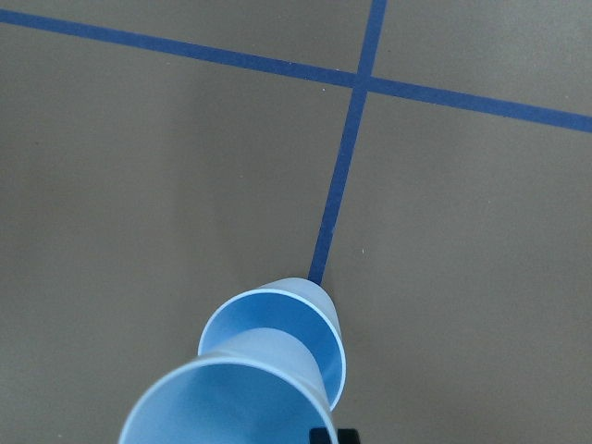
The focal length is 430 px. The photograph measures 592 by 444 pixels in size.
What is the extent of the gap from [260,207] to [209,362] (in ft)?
0.476

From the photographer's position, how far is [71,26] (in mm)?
324

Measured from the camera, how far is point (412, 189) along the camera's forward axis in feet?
0.939

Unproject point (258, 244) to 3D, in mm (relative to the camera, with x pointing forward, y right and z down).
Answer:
(303, -27, 17)

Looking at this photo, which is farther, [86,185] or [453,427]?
[86,185]

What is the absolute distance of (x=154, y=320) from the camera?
0.316 metres

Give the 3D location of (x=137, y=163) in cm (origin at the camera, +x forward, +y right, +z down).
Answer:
(31.7, -11.8, -4.2)

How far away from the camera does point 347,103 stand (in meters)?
0.292

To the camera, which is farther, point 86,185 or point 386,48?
point 86,185

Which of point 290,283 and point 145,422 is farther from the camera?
point 290,283

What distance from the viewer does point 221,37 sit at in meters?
0.305

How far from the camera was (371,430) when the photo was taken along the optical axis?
0.960 ft

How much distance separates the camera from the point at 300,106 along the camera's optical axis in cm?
29.7

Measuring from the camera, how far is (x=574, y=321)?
27.2 centimetres

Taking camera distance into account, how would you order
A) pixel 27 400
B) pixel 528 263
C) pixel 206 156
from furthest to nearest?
pixel 27 400
pixel 206 156
pixel 528 263

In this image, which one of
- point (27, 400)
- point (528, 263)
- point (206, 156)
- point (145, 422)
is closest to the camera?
point (145, 422)

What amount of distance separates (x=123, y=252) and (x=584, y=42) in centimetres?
34.4

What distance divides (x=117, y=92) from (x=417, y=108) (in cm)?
21.9

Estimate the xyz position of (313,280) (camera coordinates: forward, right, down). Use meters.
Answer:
(0.297, 0.012, 0.042)

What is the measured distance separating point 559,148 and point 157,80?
27.9cm

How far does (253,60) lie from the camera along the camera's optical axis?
0.988ft

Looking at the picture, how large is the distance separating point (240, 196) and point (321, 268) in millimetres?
77

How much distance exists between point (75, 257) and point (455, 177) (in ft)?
0.929
